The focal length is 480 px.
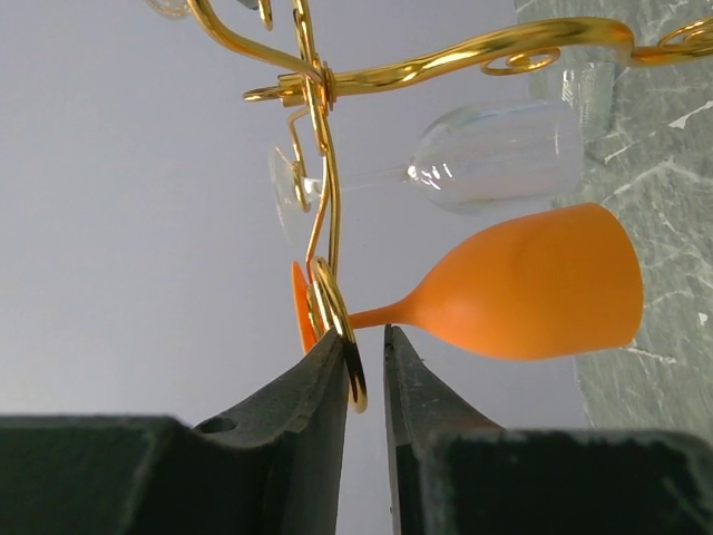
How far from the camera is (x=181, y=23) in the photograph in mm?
694

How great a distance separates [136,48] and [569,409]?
807 mm

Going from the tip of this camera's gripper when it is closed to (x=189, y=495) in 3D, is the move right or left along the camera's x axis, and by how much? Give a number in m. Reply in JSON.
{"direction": "left", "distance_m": 0.016}

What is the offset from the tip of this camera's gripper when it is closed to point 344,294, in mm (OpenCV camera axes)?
(-19, 21, 543)

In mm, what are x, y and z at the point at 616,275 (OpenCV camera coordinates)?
(127, 4, 225)

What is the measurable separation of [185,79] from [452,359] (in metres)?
0.550

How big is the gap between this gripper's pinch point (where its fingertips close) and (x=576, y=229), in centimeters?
14.5

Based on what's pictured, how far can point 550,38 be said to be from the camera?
0.595 ft

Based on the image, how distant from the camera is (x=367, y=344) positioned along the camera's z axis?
68.8cm

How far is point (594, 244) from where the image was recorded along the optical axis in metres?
0.230

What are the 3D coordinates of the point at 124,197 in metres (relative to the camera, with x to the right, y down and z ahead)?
(-0.322, -0.097, 0.689)

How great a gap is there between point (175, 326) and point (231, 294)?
0.088m

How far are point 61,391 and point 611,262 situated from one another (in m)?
0.722

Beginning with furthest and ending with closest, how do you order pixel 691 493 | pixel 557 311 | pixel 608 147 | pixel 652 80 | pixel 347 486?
pixel 347 486 > pixel 608 147 > pixel 652 80 > pixel 557 311 > pixel 691 493

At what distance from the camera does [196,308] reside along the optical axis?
0.691m

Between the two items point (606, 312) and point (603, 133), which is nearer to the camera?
point (606, 312)

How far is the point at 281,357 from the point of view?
69.0cm

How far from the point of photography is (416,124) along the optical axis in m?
0.705

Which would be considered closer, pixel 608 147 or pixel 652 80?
pixel 652 80

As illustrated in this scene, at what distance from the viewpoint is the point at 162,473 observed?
33 mm

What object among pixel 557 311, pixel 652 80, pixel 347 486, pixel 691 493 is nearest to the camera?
pixel 691 493

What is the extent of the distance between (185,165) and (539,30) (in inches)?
23.61

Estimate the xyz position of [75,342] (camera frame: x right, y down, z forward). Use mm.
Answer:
(-387, 104, 686)

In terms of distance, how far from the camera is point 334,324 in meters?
0.135

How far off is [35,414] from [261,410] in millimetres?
759

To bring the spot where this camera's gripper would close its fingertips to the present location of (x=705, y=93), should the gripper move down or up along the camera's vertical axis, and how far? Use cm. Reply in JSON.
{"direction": "up", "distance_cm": 16.3}

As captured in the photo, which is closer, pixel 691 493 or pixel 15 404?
pixel 691 493
